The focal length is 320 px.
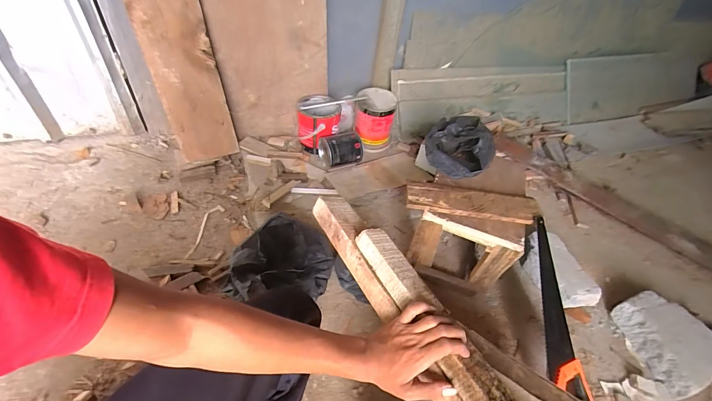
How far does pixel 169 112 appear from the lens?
39.29 inches

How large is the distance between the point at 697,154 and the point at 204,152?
2.082 metres

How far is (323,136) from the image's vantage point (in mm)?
1107

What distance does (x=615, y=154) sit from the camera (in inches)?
55.09

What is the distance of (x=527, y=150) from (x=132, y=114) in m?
1.499

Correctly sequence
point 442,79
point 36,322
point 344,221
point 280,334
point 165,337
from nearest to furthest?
point 36,322, point 165,337, point 280,334, point 344,221, point 442,79

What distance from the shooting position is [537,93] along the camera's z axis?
4.920 feet

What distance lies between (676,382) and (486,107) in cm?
107.9

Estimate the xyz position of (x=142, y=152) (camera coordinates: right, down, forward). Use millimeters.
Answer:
(-754, -169, 1142)

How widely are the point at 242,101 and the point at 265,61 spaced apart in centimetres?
15.7

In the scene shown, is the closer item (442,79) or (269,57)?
(269,57)

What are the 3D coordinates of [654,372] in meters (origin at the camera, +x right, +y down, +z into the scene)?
(0.687, 0.396, 0.743)

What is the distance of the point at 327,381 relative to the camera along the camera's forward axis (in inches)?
26.25

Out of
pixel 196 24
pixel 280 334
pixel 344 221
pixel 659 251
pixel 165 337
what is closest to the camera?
pixel 165 337

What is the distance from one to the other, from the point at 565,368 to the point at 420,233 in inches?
15.88

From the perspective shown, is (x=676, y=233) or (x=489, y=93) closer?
(x=676, y=233)

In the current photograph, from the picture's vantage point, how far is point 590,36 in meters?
1.484

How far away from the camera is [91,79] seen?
40.49 inches

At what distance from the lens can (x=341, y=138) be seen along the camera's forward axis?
43.56 inches

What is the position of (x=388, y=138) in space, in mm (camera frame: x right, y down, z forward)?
(126, -240, 1257)

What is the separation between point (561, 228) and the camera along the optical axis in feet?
3.433

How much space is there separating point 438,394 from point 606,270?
82.3 centimetres

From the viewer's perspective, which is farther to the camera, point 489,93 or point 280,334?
point 489,93
